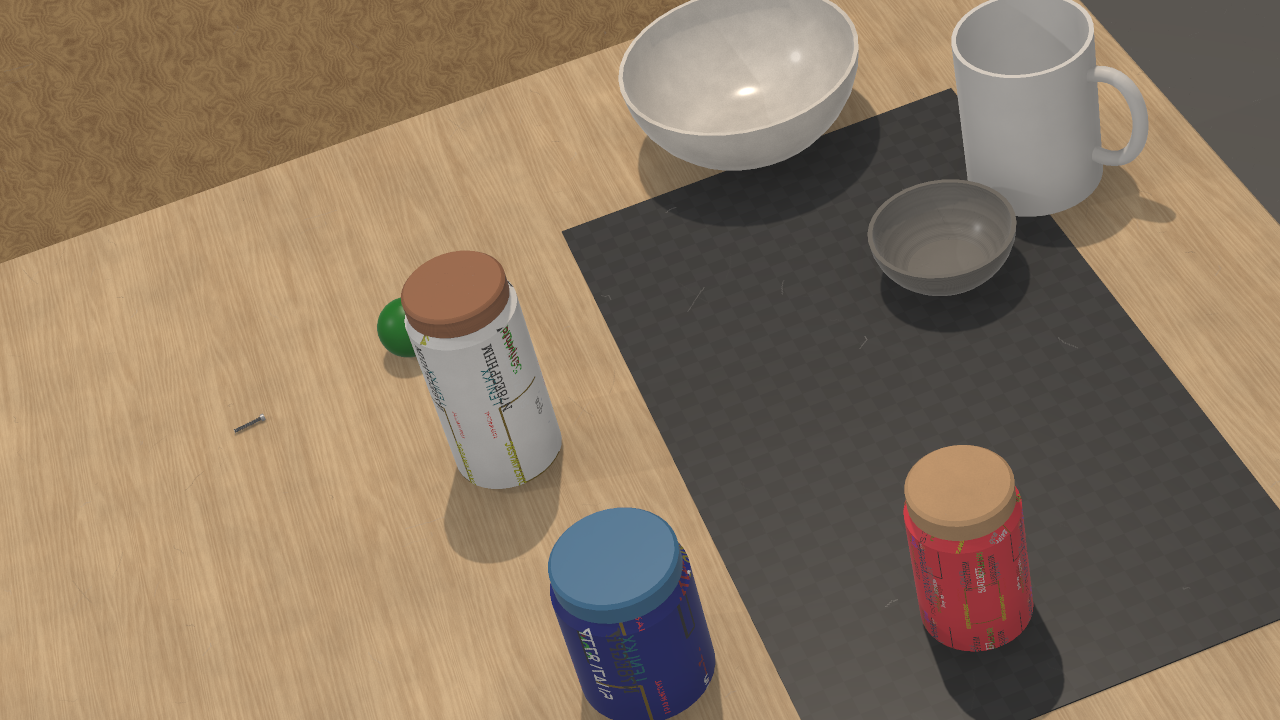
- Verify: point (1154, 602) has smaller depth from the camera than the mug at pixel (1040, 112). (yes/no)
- Yes.
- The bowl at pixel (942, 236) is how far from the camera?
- Approximately 1.42 m.
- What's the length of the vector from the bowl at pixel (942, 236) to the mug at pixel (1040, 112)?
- Approximately 0.11 m.
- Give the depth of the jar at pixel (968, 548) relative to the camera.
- Approximately 1.12 m.
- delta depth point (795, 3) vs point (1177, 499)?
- Approximately 0.31 m.
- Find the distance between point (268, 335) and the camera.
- Approximately 1.49 m.
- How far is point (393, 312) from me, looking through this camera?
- Approximately 1.42 m.
